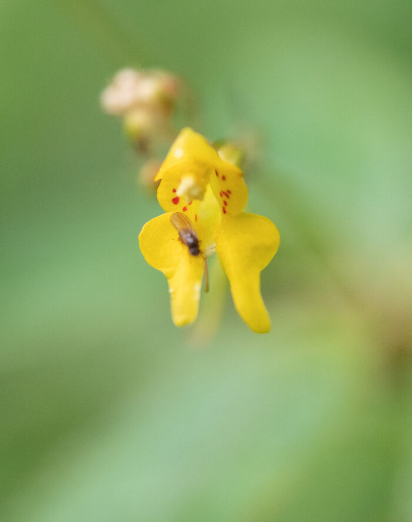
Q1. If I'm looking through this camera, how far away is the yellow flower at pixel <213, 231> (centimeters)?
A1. 9.4 centimeters

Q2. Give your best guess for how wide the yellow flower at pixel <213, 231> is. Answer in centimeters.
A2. 1.3 centimeters

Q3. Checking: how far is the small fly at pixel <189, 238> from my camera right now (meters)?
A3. 0.091 meters

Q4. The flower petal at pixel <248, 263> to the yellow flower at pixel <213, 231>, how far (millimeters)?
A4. 7 millimeters

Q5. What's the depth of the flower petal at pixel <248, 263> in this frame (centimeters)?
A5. 8.9 centimeters

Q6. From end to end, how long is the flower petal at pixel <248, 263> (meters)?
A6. 0.012 meters

